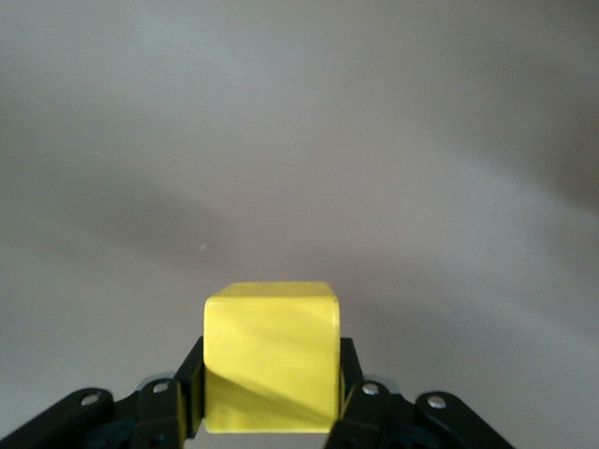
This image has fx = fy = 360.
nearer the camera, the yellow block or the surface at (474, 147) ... the yellow block
